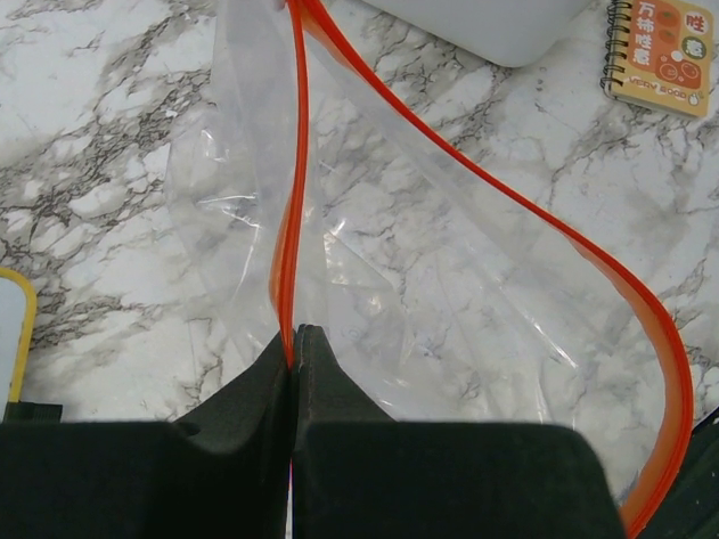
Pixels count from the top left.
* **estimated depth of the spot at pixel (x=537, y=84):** 16.0 in.
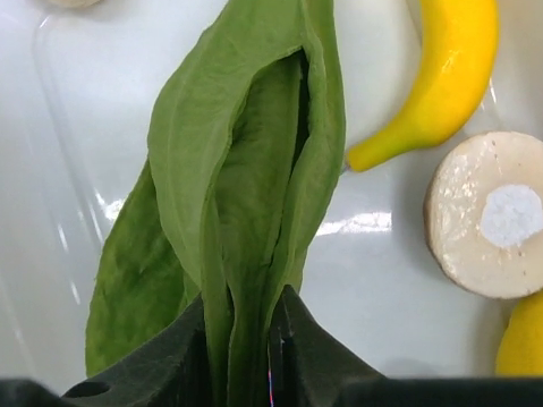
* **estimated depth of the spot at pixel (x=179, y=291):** 6.3 in.
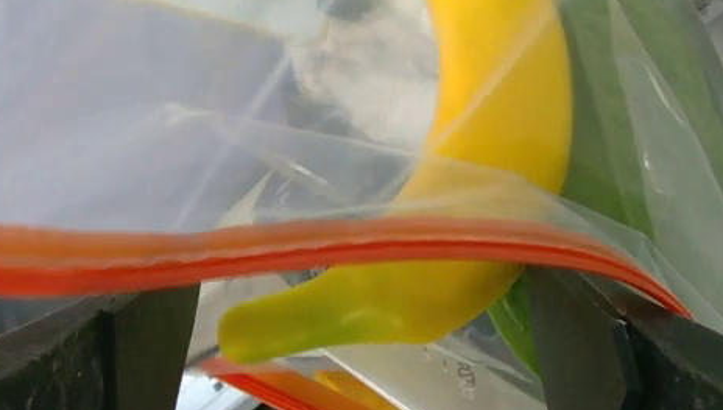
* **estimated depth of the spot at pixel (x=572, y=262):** 4.6 in.
